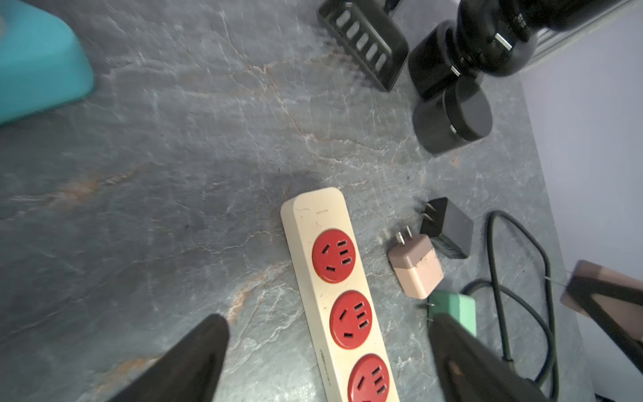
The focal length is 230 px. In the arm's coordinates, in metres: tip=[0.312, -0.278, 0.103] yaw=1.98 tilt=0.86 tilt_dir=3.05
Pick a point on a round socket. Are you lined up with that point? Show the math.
Round socket: pixel (351, 313)
Going straight down, the gripper lands at: (268, 299)
Gap right in the image: about 0.052 m
Gap up in the image: about -0.008 m
Image right, in the arm's axes = (cos(yaw), sin(yaw)) = (cos(1.98), sin(1.98)) = (-0.398, 0.917)
Image up, in the arm's axes = (-sin(yaw), cos(yaw)) = (-0.917, -0.398)
Move = gap right * image right + gap up * image up = 0.052 * (-0.398, 0.917) + (-0.008) * (-0.917, -0.398) = (-0.013, 0.051) m
New position = tip + move = (0.312, -0.278) + (-0.013, 0.051) = (0.299, -0.227) m
Distance to move = sqrt((-0.013)^2 + 0.051^2) = 0.053 m
Lined up (within 0.02 m)? 0.053 >= 0.02, so no
